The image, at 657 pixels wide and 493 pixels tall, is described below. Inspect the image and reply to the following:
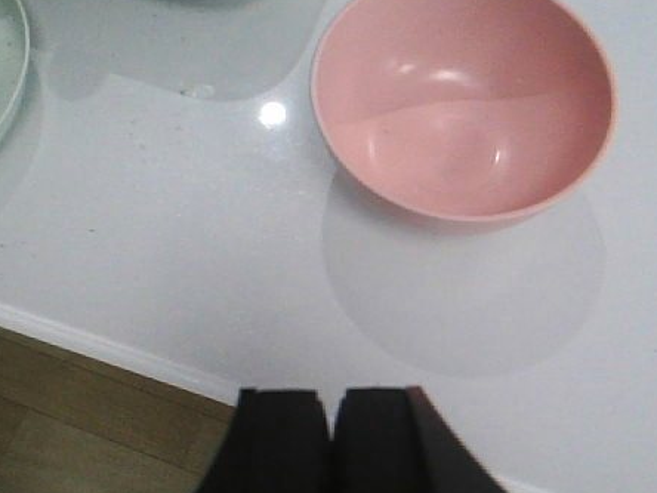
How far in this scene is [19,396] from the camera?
1.101 metres

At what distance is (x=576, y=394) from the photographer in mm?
332

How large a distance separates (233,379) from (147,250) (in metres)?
0.078

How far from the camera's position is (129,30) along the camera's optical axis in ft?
1.338

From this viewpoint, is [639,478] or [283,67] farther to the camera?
[283,67]

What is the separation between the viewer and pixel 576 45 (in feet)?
1.146

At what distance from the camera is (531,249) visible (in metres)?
0.361

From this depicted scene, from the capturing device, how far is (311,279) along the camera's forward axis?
0.353 m

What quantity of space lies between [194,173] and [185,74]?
0.062m

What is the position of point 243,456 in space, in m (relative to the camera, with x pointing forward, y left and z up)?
(0.093, 0.011, -0.027)

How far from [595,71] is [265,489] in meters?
0.302

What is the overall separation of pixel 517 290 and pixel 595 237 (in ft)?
0.165

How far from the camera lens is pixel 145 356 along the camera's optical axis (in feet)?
1.101

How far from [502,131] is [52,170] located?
0.753 feet

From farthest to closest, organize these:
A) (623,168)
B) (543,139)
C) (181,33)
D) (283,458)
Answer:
(181,33) > (623,168) > (543,139) > (283,458)

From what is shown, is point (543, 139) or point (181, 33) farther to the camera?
point (181, 33)

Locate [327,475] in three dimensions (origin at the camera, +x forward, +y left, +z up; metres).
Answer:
(0.093, 0.000, -0.029)

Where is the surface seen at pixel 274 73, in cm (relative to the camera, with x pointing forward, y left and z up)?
(40.0, 3.0, 9.5)

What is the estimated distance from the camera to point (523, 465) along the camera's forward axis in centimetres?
31.9

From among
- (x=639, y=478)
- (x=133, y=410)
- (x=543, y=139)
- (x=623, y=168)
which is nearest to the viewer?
(x=639, y=478)

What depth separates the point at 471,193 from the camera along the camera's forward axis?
36.0 cm

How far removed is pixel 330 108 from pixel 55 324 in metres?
0.163
